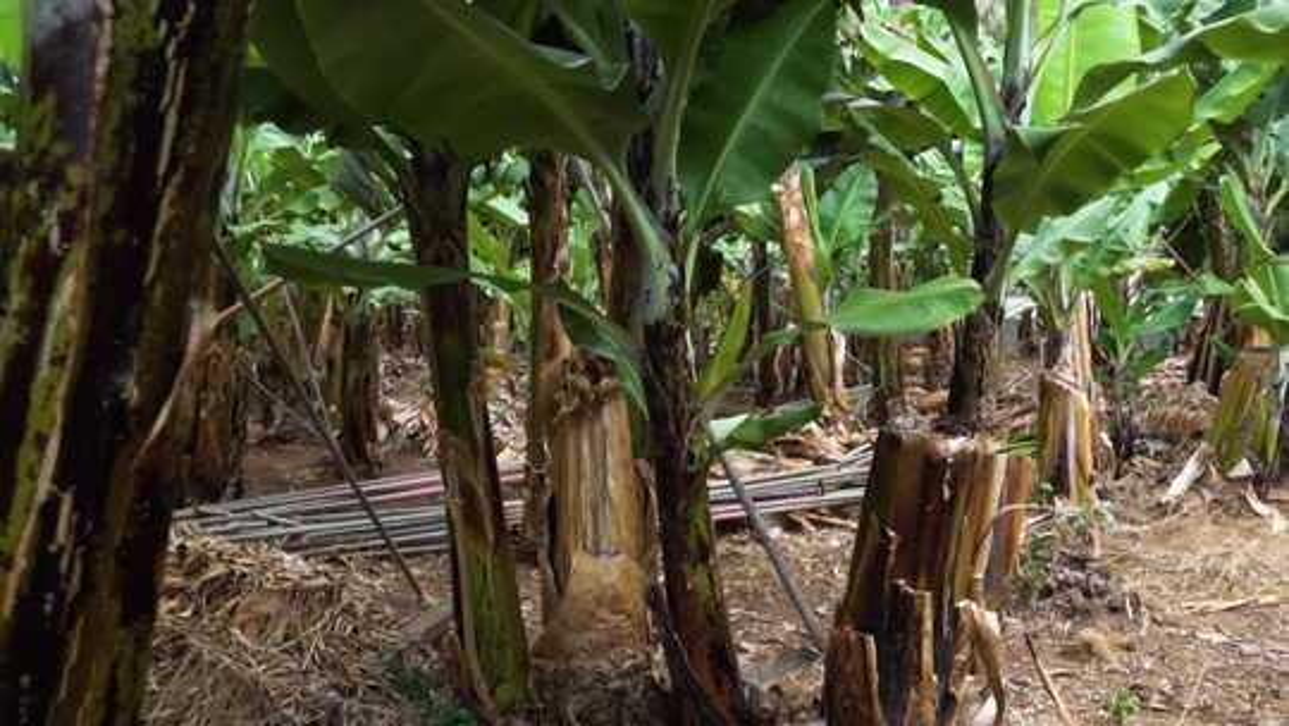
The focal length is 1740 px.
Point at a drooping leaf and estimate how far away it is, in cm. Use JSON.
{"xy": [426, 278], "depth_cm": 424.3}
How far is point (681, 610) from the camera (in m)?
4.53
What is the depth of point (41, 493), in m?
3.06
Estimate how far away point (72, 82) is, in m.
3.05
